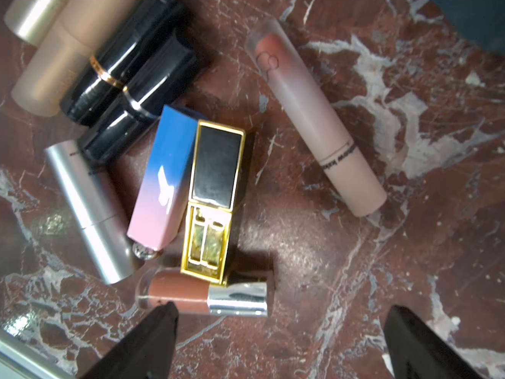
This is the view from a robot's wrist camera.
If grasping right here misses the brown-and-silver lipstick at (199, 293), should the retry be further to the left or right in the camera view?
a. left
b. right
a. left
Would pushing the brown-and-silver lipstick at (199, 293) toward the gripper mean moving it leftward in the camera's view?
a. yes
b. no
b. no
